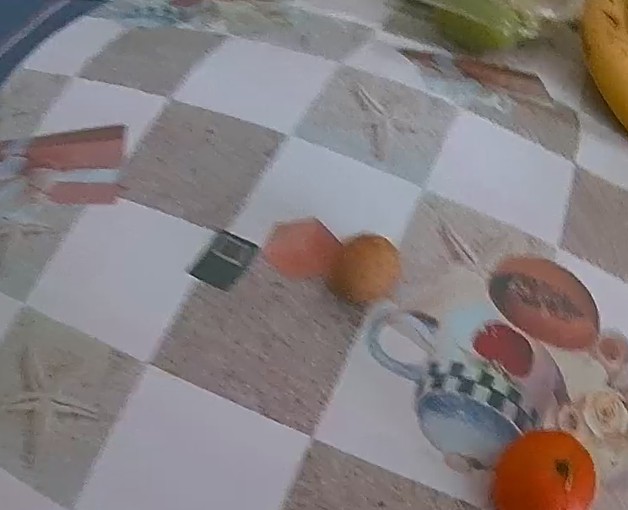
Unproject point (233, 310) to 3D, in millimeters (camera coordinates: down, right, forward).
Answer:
(21, -31, 197)

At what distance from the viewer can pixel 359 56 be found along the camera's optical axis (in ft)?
0.938

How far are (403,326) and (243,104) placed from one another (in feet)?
0.459

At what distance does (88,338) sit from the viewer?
0.619 ft

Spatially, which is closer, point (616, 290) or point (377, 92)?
point (616, 290)

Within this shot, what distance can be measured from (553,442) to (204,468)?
119 millimetres

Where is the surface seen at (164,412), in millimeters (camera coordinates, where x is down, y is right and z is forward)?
(54, -54, 174)

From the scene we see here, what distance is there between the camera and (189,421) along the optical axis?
0.567ft

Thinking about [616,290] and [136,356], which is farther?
[616,290]

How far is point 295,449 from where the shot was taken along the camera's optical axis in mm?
169

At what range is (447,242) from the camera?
22.0cm

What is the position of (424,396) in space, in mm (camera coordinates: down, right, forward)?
(51, 41, 182)

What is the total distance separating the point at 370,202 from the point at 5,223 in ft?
0.562

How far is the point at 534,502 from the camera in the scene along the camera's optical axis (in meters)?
0.139

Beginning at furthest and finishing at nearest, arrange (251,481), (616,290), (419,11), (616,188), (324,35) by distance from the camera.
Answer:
(419,11)
(324,35)
(616,188)
(616,290)
(251,481)

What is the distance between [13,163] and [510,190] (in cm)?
25.0

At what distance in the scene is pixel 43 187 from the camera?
0.230 m

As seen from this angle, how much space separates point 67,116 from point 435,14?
226 mm

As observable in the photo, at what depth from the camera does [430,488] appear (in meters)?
0.164

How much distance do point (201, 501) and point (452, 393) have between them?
100 mm

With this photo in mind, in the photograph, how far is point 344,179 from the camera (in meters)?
0.234

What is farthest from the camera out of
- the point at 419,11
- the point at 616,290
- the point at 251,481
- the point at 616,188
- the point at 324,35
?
the point at 419,11

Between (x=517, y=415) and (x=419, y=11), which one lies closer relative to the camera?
(x=517, y=415)
